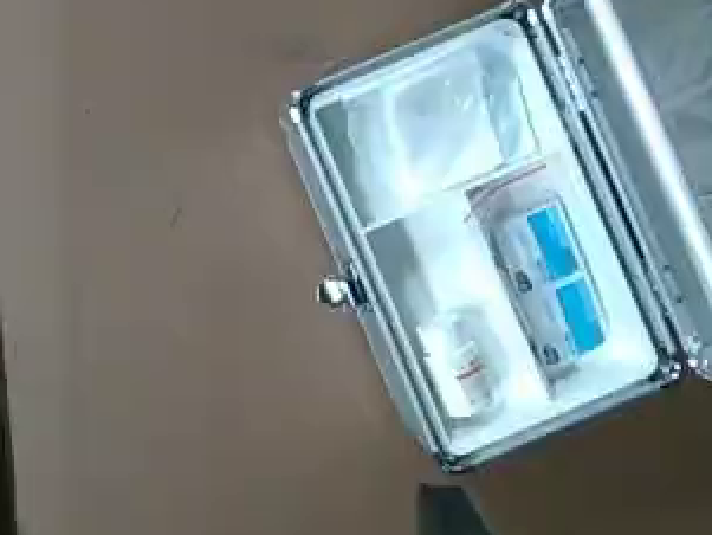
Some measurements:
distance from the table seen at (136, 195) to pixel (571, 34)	31.2 centimeters
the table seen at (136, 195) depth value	64.8 centimeters
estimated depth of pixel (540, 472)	71.1 centimeters
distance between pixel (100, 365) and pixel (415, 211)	25.6 centimeters
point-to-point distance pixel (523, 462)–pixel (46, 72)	44.9 centimeters
